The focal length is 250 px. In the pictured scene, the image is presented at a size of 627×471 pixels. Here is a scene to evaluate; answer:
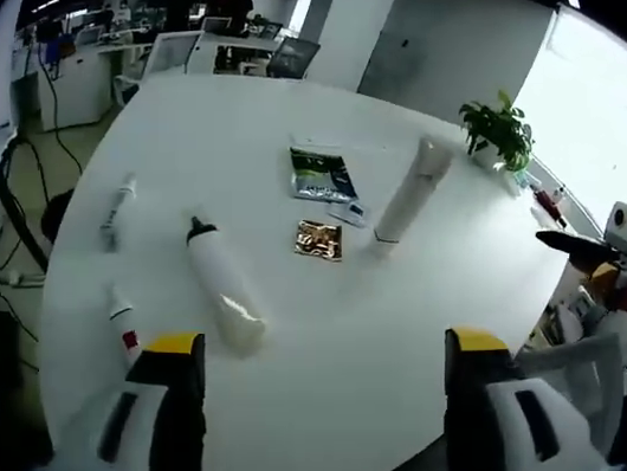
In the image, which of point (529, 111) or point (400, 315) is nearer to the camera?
point (400, 315)

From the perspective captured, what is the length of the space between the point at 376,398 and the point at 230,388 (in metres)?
0.146

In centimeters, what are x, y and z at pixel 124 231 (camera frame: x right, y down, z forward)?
(-25.0, -0.1, 26.1)

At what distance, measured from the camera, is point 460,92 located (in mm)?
2062

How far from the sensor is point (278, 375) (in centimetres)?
21.2

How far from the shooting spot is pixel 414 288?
0.329m

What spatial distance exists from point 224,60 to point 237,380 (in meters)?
3.673

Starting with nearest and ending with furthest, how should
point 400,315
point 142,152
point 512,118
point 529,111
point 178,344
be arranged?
point 178,344 → point 400,315 → point 142,152 → point 512,118 → point 529,111

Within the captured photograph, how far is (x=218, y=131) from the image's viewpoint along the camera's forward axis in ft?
1.566

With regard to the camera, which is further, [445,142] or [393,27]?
[393,27]

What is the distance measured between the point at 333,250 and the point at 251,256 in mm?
110

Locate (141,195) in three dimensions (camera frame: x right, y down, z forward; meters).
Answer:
(-0.259, -0.054, 0.306)

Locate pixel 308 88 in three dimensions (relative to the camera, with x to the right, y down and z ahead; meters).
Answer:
(-0.029, -0.597, 0.890)

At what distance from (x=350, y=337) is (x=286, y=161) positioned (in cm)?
33.6

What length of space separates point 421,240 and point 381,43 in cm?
380.4

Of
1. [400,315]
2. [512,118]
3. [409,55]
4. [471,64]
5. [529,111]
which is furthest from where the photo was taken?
[409,55]

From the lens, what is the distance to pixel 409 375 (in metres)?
0.237

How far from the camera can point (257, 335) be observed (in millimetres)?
232

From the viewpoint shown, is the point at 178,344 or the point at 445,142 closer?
the point at 178,344

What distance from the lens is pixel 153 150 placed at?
0.382 metres

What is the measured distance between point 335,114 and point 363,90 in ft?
10.777

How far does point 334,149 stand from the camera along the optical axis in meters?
0.548

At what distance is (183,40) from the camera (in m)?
1.078
